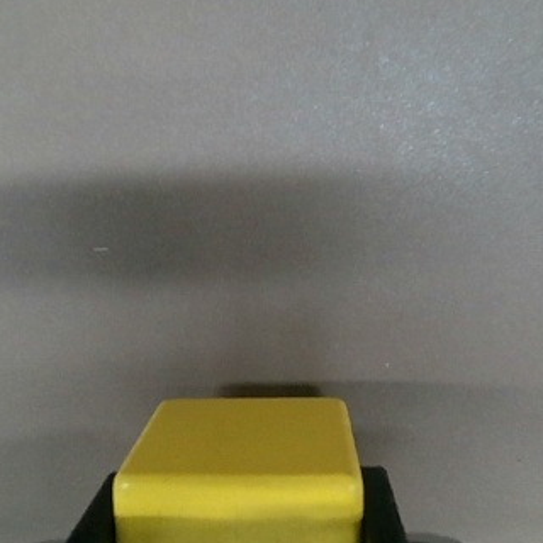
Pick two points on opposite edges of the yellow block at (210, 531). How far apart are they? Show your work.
Real size ≈ 4.8 cm
Opposite edges: (117, 531), (358, 531)
Size in pixels = 358 − 117 = 241 px
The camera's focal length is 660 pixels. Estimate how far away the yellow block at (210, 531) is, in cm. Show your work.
Distance = focal length × real size ÷ size in pixels = 660 × 4.8 ÷ 241 = 13.1 cm
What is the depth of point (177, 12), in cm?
17.3
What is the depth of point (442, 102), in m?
0.174
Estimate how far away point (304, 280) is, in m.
0.183
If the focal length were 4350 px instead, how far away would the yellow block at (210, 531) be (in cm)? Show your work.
Distance = focal length × real size ÷ size in pixels = 4350 × 4.8 ÷ 241 = 86.6 cm
